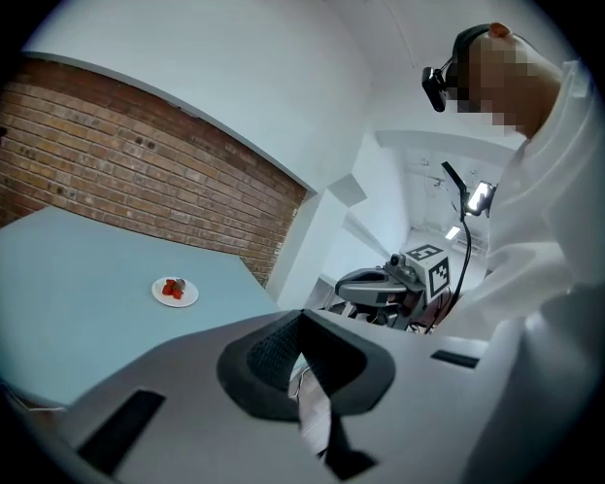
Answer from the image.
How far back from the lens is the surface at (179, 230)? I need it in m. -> 0.666 meters.
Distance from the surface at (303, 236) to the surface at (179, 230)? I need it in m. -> 0.819 meters.
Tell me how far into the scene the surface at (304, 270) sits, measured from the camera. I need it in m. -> 1.230 meters.
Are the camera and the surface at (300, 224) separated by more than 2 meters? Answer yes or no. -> No.
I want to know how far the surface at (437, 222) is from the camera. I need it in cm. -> 376.5 centimeters.
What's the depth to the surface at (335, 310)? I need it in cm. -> 247.5 centimeters.
